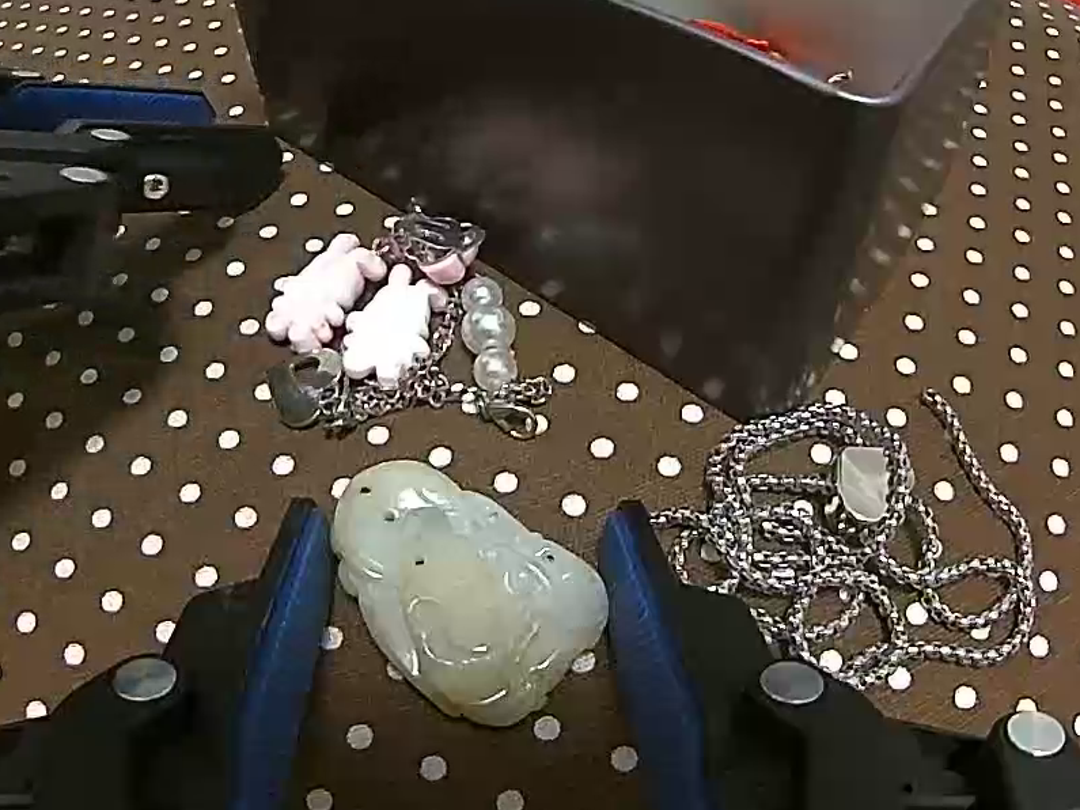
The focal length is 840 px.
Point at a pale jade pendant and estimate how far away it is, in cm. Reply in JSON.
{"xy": [473, 608], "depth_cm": 10.9}
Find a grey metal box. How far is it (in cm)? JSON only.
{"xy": [602, 139], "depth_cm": 12.0}
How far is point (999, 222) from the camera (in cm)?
16.2
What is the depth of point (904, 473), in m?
0.120
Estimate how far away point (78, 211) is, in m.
0.104
